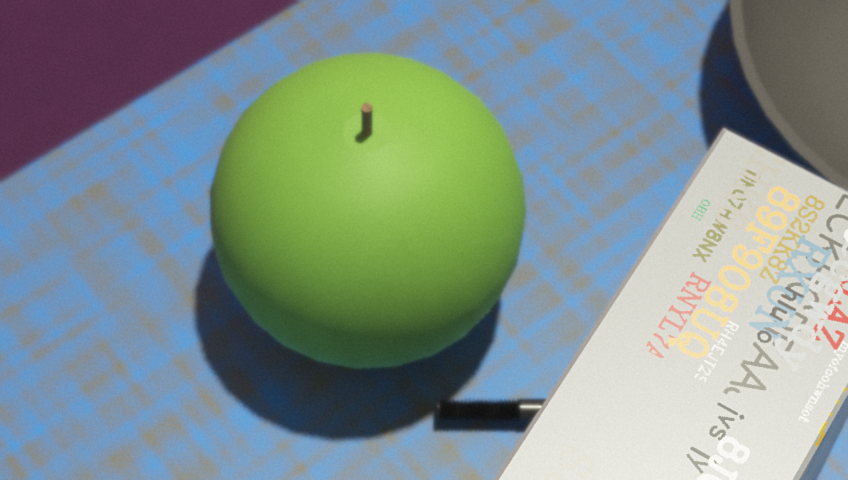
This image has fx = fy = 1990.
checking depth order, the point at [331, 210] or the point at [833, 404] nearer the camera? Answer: point at [833, 404]
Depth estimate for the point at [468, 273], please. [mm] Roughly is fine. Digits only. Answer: 448
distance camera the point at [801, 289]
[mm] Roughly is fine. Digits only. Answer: 300
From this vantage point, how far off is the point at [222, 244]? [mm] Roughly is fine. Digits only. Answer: 458
